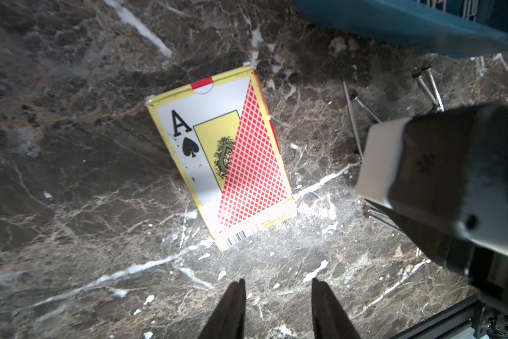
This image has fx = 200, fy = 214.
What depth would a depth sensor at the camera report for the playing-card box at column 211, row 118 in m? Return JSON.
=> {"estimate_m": 0.125}
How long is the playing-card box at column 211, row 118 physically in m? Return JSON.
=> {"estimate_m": 0.102}
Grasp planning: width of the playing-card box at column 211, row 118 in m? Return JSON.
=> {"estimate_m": 0.064}
